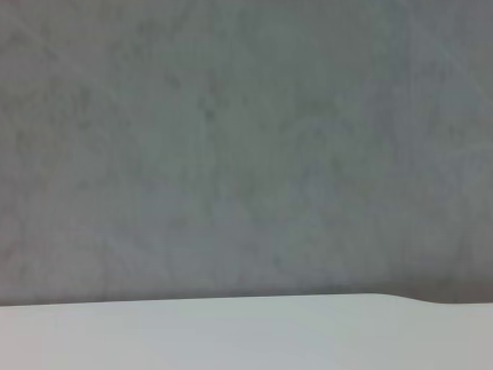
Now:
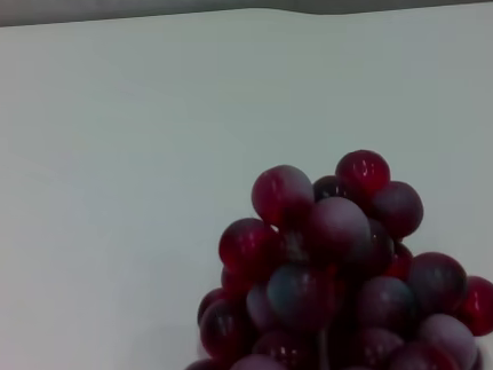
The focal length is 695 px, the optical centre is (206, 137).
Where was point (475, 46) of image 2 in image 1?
out of view
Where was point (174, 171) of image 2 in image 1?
out of view
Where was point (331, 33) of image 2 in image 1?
[448, 320]
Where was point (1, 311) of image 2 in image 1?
out of view
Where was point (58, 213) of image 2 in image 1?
out of view
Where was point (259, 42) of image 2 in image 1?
[383, 324]
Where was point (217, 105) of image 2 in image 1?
out of view
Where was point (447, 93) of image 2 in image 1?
out of view
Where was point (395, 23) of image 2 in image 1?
out of view
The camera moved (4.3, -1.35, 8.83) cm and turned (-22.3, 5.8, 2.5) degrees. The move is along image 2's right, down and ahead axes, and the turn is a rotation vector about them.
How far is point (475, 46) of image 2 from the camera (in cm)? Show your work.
Match in image 1: out of view, so can't triangulate
Estimated depth ≈ 42.5 cm
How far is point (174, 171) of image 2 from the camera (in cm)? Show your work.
Match in image 1: out of view, so can't triangulate
Estimated depth ≈ 33.4 cm
